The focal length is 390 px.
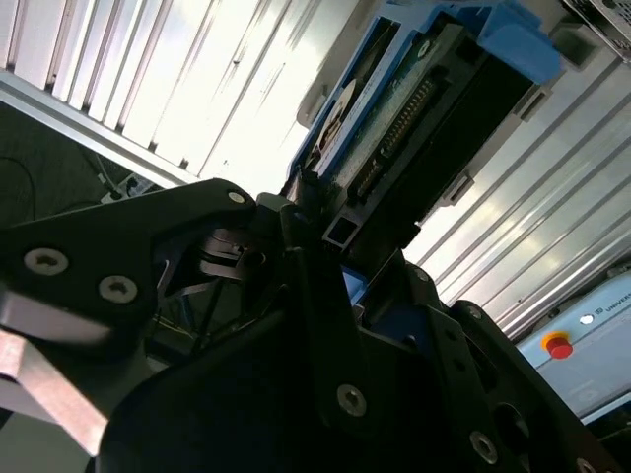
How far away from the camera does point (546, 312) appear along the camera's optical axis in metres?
0.548

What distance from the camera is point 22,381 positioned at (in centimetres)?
6.6

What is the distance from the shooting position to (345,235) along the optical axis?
0.122 m

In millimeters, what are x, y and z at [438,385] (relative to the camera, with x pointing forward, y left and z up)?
(79, -25, -31)

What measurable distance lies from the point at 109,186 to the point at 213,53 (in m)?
1.167

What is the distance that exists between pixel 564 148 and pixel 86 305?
496 mm

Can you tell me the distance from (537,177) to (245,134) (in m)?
0.339

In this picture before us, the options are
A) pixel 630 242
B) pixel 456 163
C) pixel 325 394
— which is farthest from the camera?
pixel 630 242

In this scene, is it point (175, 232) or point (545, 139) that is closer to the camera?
point (175, 232)

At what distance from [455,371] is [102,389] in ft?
0.222

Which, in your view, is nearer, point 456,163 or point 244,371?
point 244,371

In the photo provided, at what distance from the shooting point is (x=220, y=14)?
0.377 m

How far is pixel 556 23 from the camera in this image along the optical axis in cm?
36.2

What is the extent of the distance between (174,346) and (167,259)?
176.4cm

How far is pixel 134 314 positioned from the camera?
0.065 m

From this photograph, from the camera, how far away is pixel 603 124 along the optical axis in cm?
41.5

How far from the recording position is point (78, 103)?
1.405 ft

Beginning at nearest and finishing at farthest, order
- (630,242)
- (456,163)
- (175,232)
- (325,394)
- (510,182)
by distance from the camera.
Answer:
(325,394)
(175,232)
(456,163)
(510,182)
(630,242)

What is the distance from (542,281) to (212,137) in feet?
1.537

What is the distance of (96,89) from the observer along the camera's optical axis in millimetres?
420

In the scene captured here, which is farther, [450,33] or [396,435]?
[450,33]

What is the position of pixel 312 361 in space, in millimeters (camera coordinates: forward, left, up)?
(69, 0, -22)

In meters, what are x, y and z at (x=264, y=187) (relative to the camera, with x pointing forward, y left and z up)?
(0.473, 0.059, 0.057)
